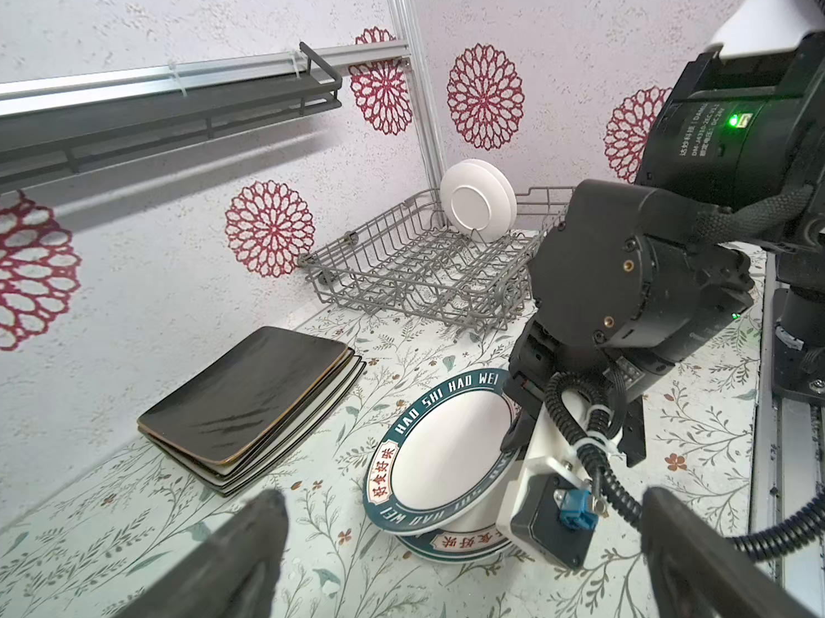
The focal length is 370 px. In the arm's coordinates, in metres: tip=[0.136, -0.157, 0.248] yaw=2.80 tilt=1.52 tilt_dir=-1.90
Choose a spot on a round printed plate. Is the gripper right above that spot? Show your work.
Round printed plate: pixel (439, 464)
Where the gripper would land: below the picture
Error right in the picture ≈ -0.074 m
Error up in the picture ≈ 0.199 m
Picture right, in the arm's axes = (cos(yaw), sin(yaw)) = (cos(2.80), sin(2.80)) = (-0.942, 0.335)
Picture up, in the arm's axes = (-sin(yaw), cos(yaw)) = (-0.335, -0.942)
Move = error right × picture right + error up × picture up = -0.074 × (-0.942, 0.335) + 0.199 × (-0.335, -0.942) = (0.003, -0.212) m
Target = tip + move = (0.136, -0.157) + (0.003, -0.212) = (0.139, -0.369) m
Distance to move = √(0.003² + (-0.212)²) = 0.212 m
Lined up (within 0.02 m)? 0.212 ≥ 0.02, so no
